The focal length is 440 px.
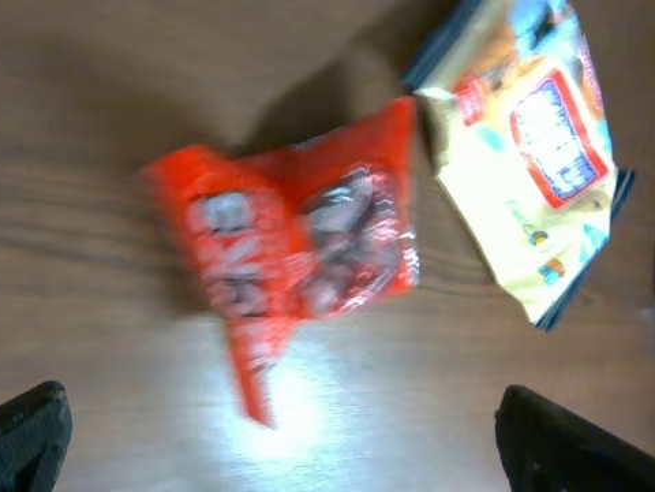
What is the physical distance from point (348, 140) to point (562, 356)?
0.34m

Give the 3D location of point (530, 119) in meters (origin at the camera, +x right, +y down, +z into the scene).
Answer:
(0.119, -0.075, 0.273)

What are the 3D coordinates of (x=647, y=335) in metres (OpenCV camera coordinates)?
(0.361, 0.102, 0.540)

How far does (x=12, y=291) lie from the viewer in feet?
0.54

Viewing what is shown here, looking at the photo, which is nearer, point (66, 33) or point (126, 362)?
point (66, 33)

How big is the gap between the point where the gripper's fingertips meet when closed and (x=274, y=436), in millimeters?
180

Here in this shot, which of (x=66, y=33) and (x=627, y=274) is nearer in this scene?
(x=66, y=33)

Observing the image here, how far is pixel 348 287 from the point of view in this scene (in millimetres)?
225

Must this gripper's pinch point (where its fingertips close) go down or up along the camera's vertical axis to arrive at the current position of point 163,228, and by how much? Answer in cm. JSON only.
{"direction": "up", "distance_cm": 4.2}

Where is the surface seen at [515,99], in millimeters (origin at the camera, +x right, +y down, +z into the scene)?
(105, -83, 261)

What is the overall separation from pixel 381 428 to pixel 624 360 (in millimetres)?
354

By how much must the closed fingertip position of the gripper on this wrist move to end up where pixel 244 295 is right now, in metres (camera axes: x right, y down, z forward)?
(-0.023, -0.015, 0.078)

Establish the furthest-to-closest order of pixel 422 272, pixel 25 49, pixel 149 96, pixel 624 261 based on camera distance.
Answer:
1. pixel 624 261
2. pixel 422 272
3. pixel 149 96
4. pixel 25 49

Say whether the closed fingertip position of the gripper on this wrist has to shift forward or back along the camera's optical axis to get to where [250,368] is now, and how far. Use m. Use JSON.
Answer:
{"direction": "forward", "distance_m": 0.084}

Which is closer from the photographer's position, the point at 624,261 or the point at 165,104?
the point at 165,104

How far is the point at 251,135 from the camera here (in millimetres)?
211

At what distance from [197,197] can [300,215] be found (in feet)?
0.18

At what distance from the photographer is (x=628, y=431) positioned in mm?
568

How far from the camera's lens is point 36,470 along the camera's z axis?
78 millimetres

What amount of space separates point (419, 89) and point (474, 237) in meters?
0.13

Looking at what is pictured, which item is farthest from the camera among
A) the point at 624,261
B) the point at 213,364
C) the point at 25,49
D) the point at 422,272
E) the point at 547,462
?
the point at 624,261

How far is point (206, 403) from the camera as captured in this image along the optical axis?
0.23m

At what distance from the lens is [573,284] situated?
12.96 inches

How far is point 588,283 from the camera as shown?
435 millimetres

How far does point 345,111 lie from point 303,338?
0.420 feet

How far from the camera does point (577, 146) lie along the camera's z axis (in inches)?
11.85

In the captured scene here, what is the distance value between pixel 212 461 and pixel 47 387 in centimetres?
17.5
